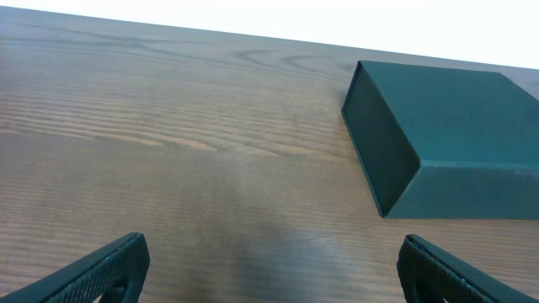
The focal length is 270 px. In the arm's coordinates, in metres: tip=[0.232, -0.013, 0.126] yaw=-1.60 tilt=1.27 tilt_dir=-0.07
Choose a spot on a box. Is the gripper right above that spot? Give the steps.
Box: at (442, 122)
Spot straight below the gripper: below the picture
Offset right in the picture: about 0.171 m
Offset up in the picture: about 0.163 m
Picture right, in the arm's axes = (cos(yaw), sin(yaw)) = (cos(-1.60), sin(-1.60)) = (-0.029, -1.000)
Picture up, in the arm's axes = (-sin(yaw), cos(yaw)) = (1.000, -0.029)
Move = offset right * picture right + offset up * picture up = 0.171 * (-0.029, -1.000) + 0.163 * (1.000, -0.029) = (0.158, -0.176) m
New position = tip + move = (0.232, -0.013) + (0.158, -0.176) = (0.390, -0.189) m
Distance to move = sqrt(0.158^2 + (-0.176)^2) = 0.237 m
Lined up (within 0.02 m)? 0.237 >= 0.02, so no
